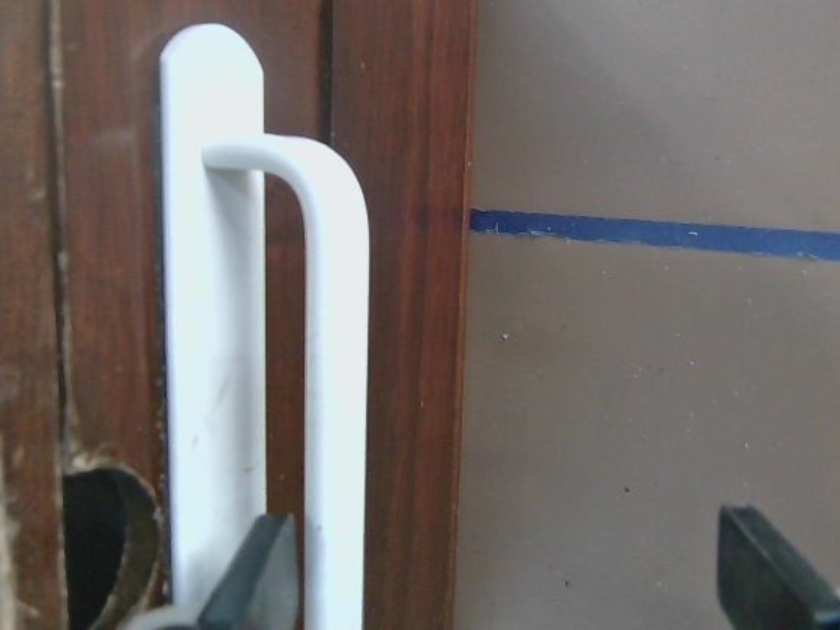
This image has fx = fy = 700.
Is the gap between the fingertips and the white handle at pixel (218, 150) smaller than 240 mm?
Yes.
